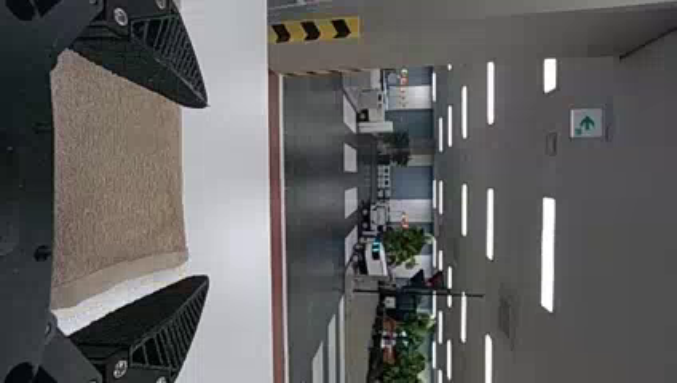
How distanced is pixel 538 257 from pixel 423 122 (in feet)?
25.000

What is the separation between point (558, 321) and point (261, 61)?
4226mm

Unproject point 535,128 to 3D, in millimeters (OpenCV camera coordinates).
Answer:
(2352, -756, 4222)

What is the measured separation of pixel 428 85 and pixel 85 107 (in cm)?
1141.1

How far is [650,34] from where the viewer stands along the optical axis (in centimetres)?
215.4

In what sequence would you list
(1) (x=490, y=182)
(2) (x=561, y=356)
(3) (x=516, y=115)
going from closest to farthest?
(2) (x=561, y=356)
(3) (x=516, y=115)
(1) (x=490, y=182)

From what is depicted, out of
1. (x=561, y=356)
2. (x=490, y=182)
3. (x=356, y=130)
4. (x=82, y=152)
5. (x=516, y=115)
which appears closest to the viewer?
(x=82, y=152)

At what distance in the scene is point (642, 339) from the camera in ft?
7.852

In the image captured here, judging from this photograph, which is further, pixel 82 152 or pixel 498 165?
pixel 498 165

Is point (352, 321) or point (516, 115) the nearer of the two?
point (516, 115)

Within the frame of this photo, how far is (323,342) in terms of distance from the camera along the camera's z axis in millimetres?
4769

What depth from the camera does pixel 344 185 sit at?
264.24 inches

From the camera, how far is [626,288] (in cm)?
255.4

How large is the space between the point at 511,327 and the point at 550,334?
1.356m

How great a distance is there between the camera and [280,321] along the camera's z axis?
3.142m

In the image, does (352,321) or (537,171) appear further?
(352,321)

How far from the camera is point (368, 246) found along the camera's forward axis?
7.427 metres

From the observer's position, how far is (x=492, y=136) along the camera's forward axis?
609.2 cm

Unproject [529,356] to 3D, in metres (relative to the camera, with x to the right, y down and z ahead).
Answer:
(2.410, 2.166, 4.462)

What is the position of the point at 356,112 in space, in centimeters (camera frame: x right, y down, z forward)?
(31.9, -188.6, 843.2)

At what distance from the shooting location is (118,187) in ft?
0.869

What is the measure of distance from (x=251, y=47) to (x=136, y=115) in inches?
11.47

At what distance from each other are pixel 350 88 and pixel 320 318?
4468 mm
